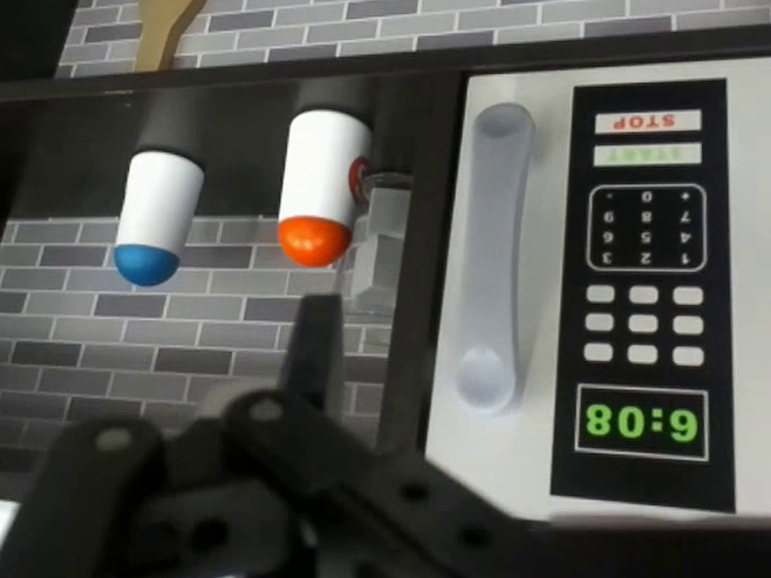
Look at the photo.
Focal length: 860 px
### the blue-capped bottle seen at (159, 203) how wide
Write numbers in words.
Three centimetres.

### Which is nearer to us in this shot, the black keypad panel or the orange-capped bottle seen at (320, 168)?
The black keypad panel.

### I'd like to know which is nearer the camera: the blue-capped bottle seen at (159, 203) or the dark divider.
The dark divider.

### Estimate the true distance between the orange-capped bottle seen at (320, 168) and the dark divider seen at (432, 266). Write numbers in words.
Eight centimetres.

